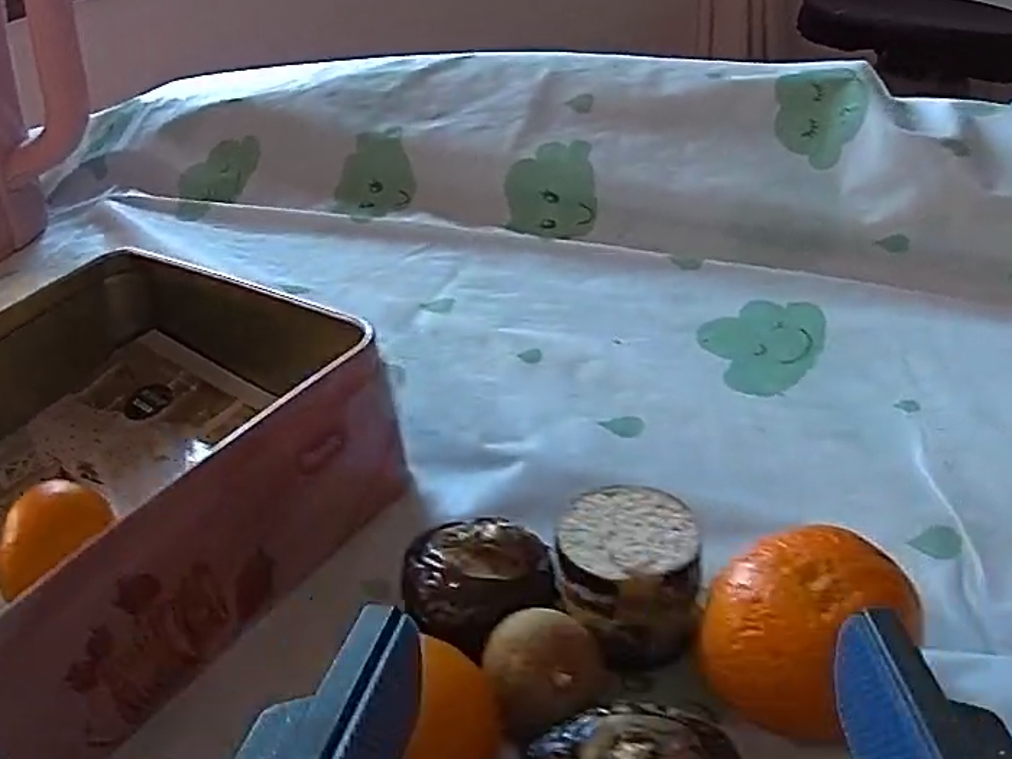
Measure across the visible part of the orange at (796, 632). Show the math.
Real size ≈ 4.3 cm
Edges: (737, 710), (866, 541)
Size in pixels = √((866 − 737)² + (710 − 541)²) = 213 px
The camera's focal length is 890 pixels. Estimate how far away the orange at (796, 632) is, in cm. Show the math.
Distance from the camera = focal length × real size ÷ size in pixels = 890 × 4.3 ÷ 213 = 18.0 cm
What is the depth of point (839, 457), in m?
0.250
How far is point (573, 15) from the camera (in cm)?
185.1
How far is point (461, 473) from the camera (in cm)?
24.9
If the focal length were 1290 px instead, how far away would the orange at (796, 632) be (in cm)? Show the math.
Distance from the camera = focal length × real size ÷ size in pixels = 1290 × 4.3 ÷ 213 = 26.0 cm
